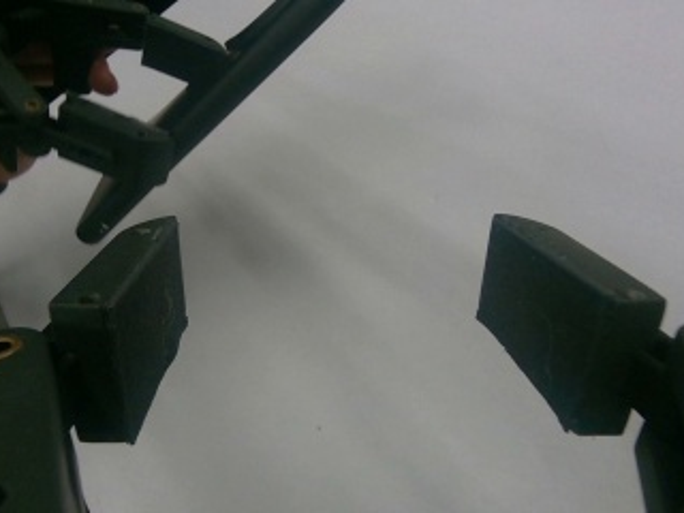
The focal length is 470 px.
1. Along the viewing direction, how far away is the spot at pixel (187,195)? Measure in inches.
13
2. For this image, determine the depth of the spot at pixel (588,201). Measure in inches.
9
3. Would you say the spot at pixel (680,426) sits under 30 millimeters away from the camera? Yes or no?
No.
